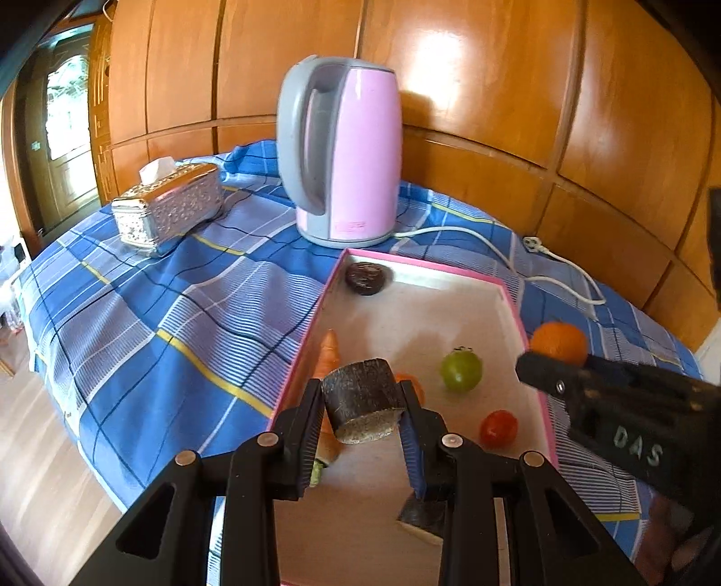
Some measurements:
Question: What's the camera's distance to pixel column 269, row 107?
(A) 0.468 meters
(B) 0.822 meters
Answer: (A) 0.468 meters

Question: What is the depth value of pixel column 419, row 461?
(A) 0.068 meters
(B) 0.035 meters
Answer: (A) 0.068 meters

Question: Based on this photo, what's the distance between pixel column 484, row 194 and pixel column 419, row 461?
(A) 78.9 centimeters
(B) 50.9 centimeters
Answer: (B) 50.9 centimeters

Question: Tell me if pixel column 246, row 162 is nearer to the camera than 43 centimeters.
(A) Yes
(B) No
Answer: (B) No

